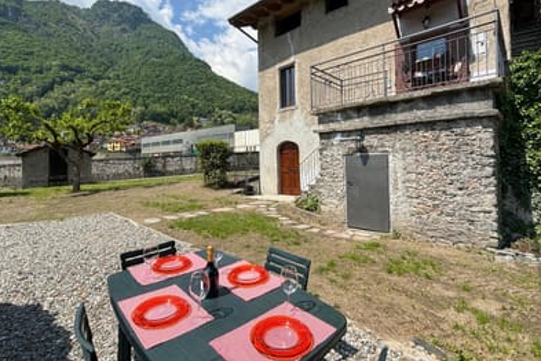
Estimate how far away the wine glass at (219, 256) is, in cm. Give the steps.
Edge pixels: (214, 244), (219, 266)
Actual size ≈ 22.6 cm
Size in the image = √((219 − 214)² + (266 − 244)²) = 23 px
Focal length ≈ 270 px
Depth = focal length × actual size / size in the image = 270 × 22.6 / 23 = 265.3 cm
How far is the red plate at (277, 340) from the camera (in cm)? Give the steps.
Edge pixels: (250, 337), (313, 337)
Actual size ≈ 38.1 cm
Size in the image = 313 − 250 = 63 px
Depth = focal length × actual size / size in the image = 270 × 38.1 / 63 = 163.3 cm
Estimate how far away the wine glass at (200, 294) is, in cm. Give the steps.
Edge pixels: (201, 269), (199, 309)
Actual size ≈ 31.3 cm
Size in the image = √((201 − 199)² + (309 − 269)²) = 40 px
Depth = focal length × actual size / size in the image = 270 × 31.3 / 40 = 211.3 cm
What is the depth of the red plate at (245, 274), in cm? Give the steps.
Edge pixels: (227, 279), (268, 273)
Actual size ≈ 37.3 cm
Size in the image = √((268 − 227)² + (279 − 273)²) = 41 px
Depth = focal length × actual size / size in the image = 270 × 37.3 / 41 = 245.6 cm
